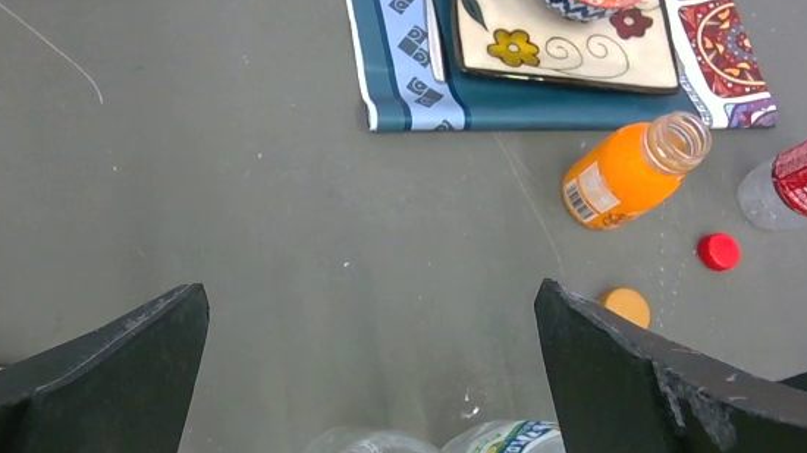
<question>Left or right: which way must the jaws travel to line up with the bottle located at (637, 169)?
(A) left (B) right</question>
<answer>B</answer>
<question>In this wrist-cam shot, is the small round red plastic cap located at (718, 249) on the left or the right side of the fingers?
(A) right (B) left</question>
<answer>A</answer>
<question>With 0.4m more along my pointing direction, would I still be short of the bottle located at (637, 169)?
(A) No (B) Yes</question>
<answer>A</answer>
